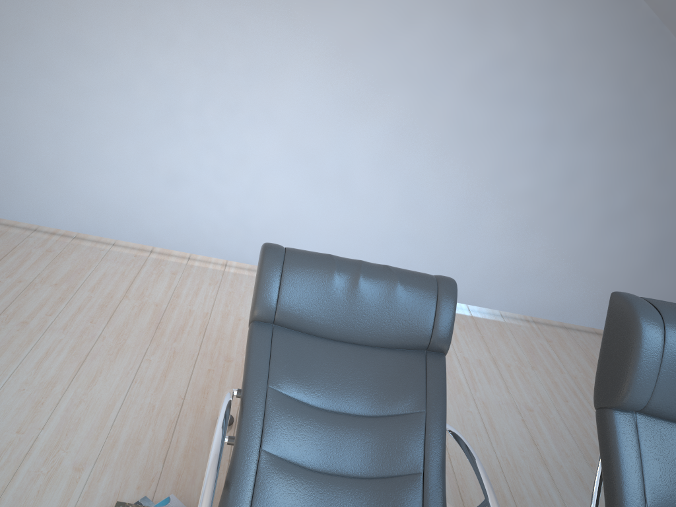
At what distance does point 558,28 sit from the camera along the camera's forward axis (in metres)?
3.45

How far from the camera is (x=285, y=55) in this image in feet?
11.3

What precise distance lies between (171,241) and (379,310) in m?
2.22

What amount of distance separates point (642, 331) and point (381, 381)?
85 cm

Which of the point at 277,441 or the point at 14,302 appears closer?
the point at 277,441

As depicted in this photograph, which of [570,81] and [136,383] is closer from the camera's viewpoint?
[136,383]

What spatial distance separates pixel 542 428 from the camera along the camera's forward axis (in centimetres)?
310

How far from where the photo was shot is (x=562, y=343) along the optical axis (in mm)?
4055

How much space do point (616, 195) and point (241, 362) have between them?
8.79ft

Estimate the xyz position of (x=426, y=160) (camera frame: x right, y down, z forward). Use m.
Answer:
(0.57, -0.59, 3.74)

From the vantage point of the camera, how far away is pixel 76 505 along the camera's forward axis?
80.9 inches

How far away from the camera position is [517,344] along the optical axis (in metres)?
3.90

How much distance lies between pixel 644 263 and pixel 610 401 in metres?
2.94

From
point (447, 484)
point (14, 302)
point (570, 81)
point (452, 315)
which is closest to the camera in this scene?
point (452, 315)

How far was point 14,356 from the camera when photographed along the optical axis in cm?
268

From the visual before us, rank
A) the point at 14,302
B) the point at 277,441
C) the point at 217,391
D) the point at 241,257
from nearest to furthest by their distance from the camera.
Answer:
the point at 277,441
the point at 217,391
the point at 14,302
the point at 241,257

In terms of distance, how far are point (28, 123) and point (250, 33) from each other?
1463mm

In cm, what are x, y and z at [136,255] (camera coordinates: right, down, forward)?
(-132, 1, 383)

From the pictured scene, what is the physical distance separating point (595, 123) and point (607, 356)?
252cm

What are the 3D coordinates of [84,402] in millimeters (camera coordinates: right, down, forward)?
(-1091, 640, 2516)

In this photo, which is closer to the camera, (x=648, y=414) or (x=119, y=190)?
(x=648, y=414)

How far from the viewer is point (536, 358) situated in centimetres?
378

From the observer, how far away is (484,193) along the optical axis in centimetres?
384
